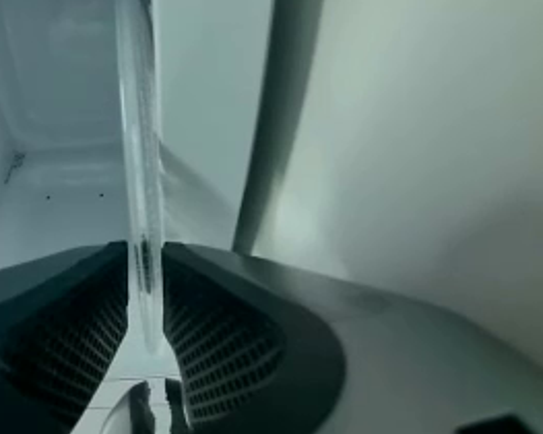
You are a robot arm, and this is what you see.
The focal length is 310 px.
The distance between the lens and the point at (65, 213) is 11.8 in.
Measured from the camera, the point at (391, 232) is 3.5 in away.
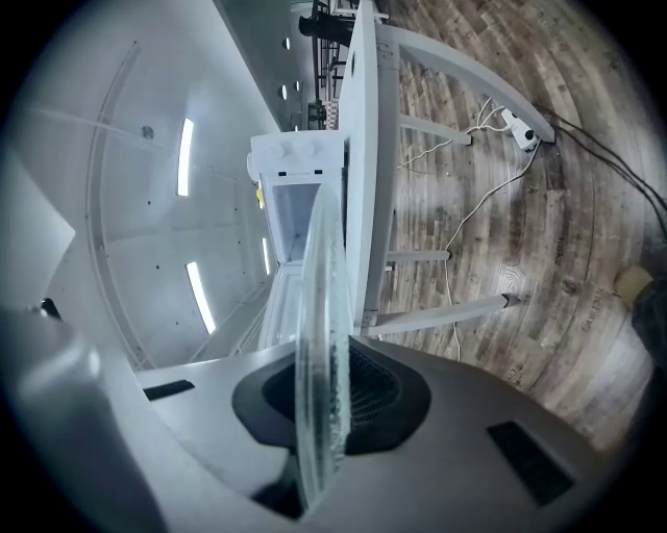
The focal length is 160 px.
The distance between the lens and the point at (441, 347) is 38.1 in.
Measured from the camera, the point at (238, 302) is 169.4 in away.
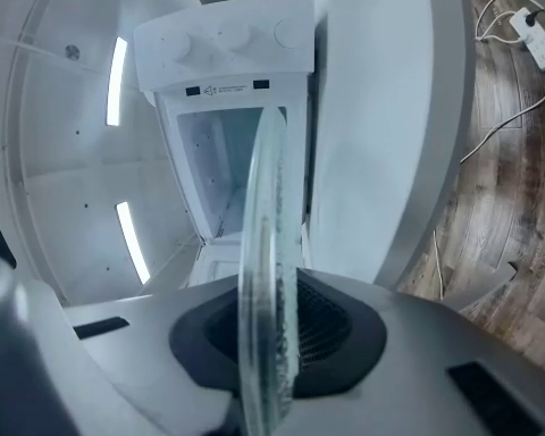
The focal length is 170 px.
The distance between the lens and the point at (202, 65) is 6.0 in.
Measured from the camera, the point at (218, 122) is 16.5 in away.
